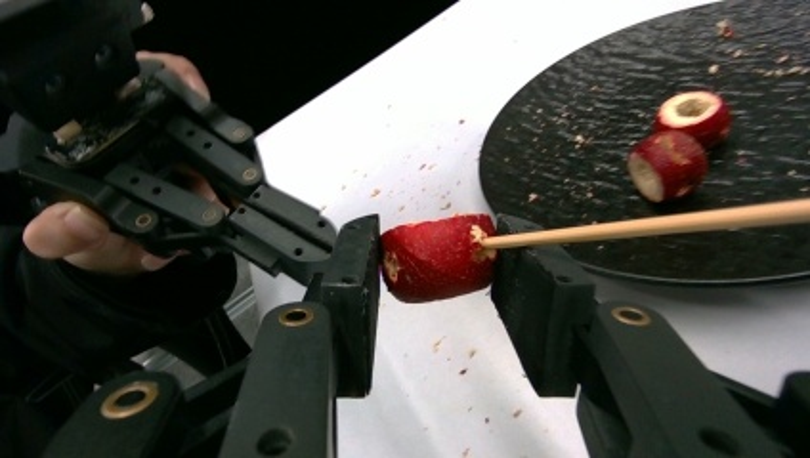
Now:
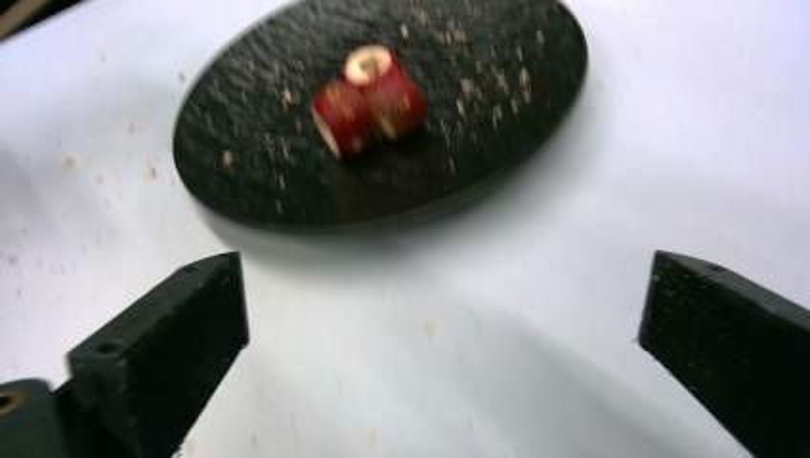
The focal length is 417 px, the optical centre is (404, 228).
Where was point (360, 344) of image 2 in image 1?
hidden
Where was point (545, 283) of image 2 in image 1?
out of view
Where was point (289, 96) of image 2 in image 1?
[582, 142]
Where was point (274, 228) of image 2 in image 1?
[602, 268]
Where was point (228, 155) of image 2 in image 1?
[532, 196]
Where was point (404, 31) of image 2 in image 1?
[714, 71]
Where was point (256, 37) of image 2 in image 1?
[541, 84]
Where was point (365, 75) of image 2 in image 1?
[687, 121]
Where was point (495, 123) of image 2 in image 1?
out of view
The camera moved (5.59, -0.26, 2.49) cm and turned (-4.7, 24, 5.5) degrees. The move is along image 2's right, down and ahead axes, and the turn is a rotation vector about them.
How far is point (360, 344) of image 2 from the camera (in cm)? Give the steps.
Same point in image 1: hidden, so can't triangulate
Estimated depth ≈ 15.0 cm
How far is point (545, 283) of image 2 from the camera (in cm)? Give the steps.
Same point in image 1: out of view, so can't triangulate
Estimated depth ≈ 14.9 cm
